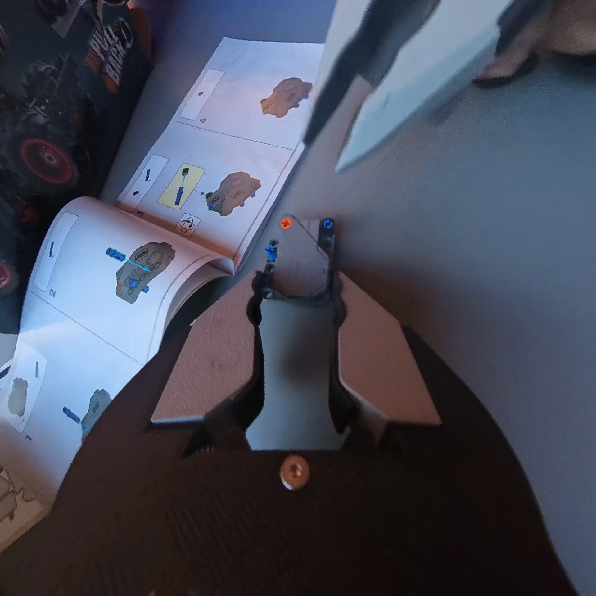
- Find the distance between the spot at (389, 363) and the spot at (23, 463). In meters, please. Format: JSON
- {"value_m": 0.240}
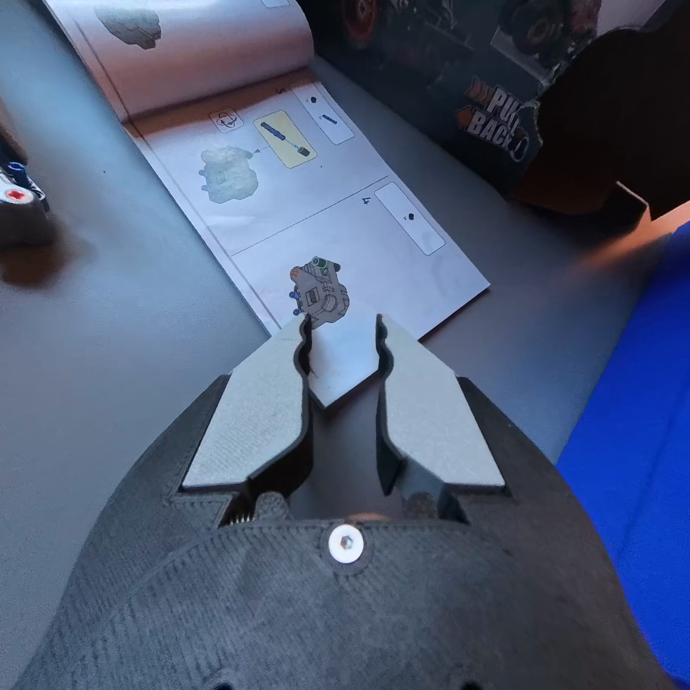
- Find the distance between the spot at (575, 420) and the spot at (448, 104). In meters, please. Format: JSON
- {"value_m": 0.207}
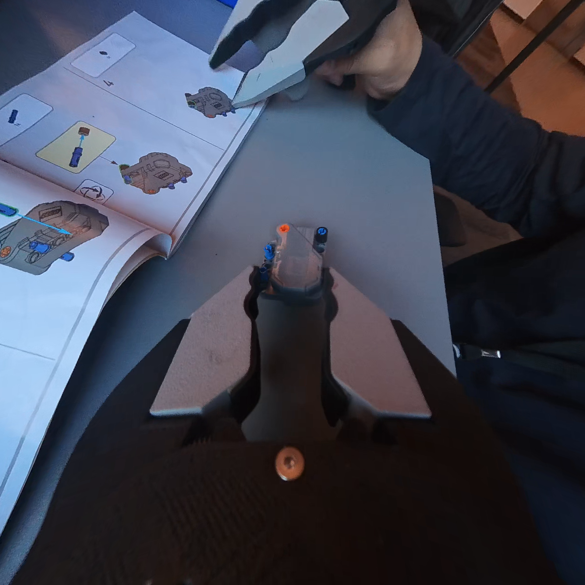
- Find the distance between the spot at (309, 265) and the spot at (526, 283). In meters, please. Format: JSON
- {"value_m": 0.248}
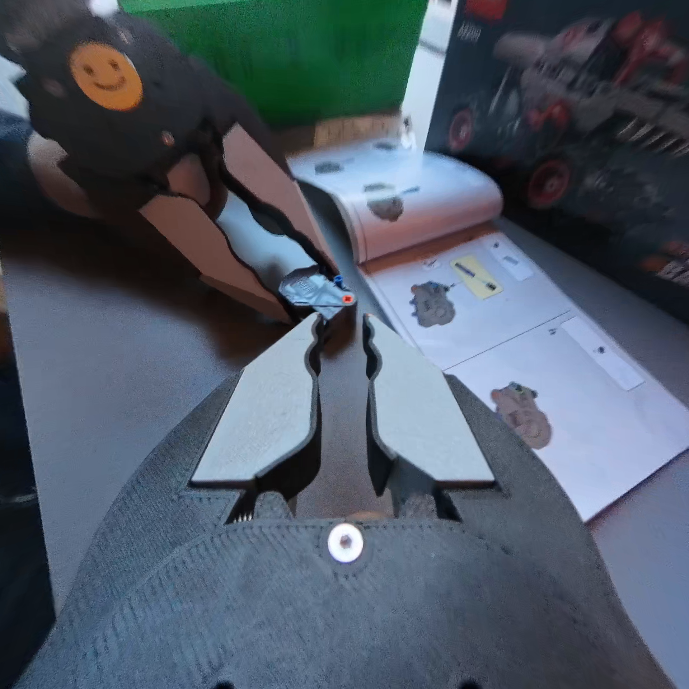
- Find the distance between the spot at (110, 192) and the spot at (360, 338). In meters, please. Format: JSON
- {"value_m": 0.154}
